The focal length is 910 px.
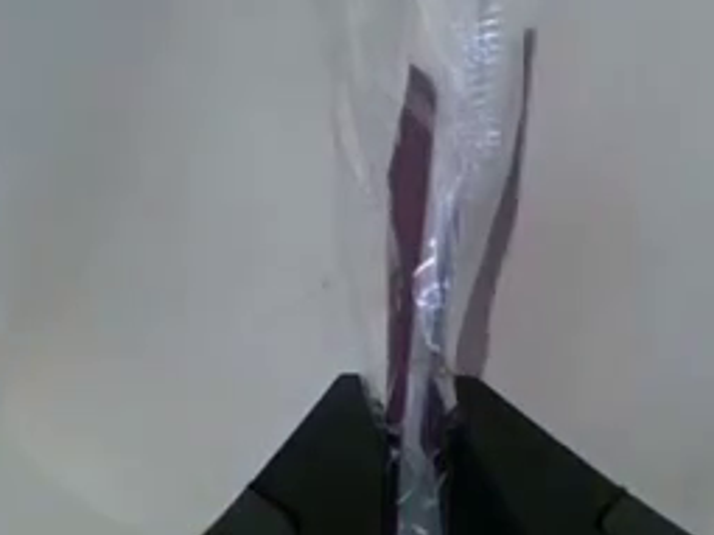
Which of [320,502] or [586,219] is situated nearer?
[320,502]

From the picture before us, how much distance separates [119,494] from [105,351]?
3.1 cm

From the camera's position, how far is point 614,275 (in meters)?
0.155

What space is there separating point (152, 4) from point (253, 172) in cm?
3.4

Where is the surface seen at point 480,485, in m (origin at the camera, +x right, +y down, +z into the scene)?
(0.011, 0.019, 0.080)

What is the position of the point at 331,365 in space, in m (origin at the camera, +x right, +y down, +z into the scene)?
(-0.005, 0.018, 0.168)

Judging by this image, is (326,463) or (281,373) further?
(281,373)

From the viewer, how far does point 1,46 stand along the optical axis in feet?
0.535

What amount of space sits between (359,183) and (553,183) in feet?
0.107

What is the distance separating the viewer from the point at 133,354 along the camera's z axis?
0.177 meters

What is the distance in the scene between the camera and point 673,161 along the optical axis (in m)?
0.147

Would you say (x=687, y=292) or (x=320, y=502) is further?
(x=687, y=292)

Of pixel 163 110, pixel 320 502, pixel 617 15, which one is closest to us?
pixel 320 502

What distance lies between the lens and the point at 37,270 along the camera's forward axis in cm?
17.6

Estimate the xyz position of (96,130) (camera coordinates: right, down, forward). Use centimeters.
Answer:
(-4.8, -2.5, 16.5)

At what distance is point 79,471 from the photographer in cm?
18.7

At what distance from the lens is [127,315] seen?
0.175 meters

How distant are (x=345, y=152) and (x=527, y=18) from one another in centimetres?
3.7

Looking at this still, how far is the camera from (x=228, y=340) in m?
0.172

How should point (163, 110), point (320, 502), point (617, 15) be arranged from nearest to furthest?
point (320, 502) → point (617, 15) → point (163, 110)

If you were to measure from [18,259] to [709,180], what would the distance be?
127 mm

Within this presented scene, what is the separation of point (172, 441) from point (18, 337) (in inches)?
1.49

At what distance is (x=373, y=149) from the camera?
15.3 cm
